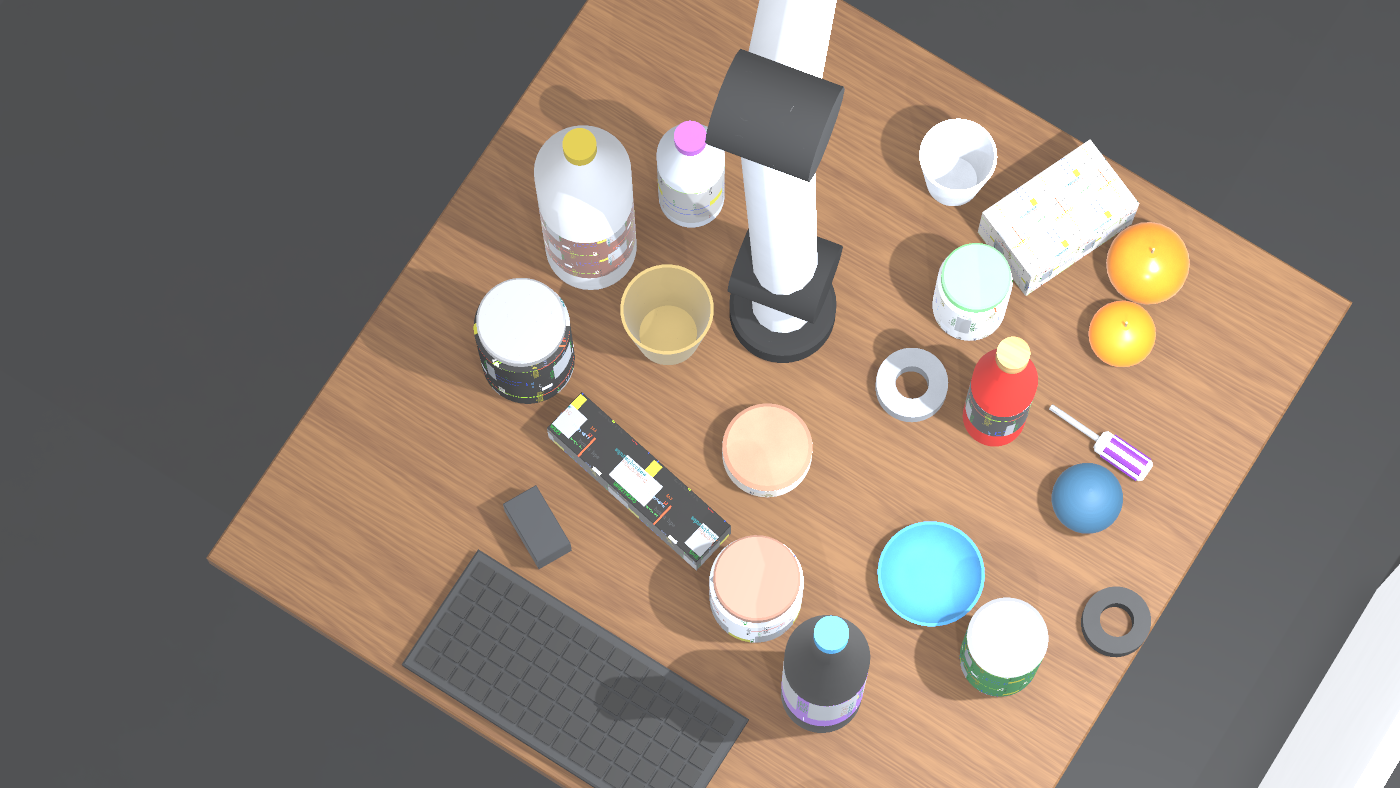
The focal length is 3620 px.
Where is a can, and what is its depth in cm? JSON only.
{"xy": [767, 450], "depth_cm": 339.9}
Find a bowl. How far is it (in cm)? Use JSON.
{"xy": [931, 573], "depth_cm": 340.1}
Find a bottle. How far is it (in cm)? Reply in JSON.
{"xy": [824, 673], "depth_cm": 315.5}
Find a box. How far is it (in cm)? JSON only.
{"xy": [639, 481], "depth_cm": 338.9}
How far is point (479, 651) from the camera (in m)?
3.371
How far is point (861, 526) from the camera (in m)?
3.417
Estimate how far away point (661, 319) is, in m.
3.464
